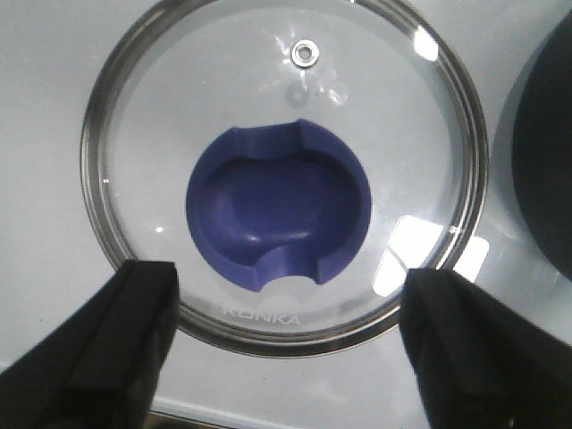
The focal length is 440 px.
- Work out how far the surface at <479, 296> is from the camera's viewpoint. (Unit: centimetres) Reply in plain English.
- About 9.1cm.
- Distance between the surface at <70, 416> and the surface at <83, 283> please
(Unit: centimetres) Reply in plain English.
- Roughly 15.6cm in a straight line.
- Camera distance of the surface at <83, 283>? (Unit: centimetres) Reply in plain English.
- 21.1cm from the camera.
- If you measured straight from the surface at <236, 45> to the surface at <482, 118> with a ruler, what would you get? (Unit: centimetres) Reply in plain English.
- roughly 10.7cm
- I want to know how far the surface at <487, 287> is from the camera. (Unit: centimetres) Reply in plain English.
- It's roughly 21.0cm from the lens.
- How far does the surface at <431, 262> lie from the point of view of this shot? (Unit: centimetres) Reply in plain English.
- Roughly 20.6cm.
